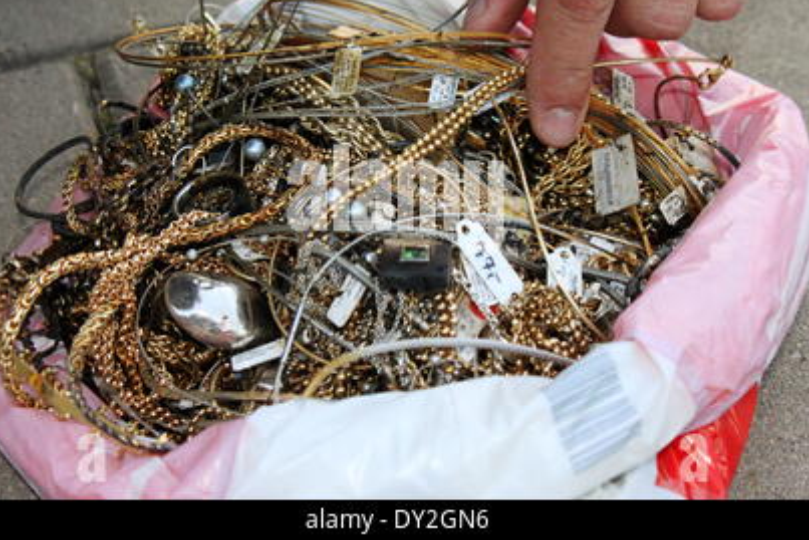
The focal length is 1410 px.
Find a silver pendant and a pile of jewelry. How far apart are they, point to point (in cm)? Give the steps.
Silver pendant: pixel (217, 310), depth ≈ 37.7 cm
Pile of jewelry: pixel (332, 221), depth ≈ 39.4 cm
Gap in the image plane ≈ 3.8 cm
Depth gap = 39.4 − 37.7 = 1.7 cm
Total distance = √(gap in the image plane² + depth gap²) = √(3.8² + 1.7²) = 4.2 cm
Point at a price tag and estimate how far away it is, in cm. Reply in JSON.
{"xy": [488, 261], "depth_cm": 38.8}
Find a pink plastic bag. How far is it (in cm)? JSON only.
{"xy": [665, 326], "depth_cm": 35.4}
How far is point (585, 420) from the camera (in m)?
0.340
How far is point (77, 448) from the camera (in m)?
0.359
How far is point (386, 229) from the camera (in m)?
0.392
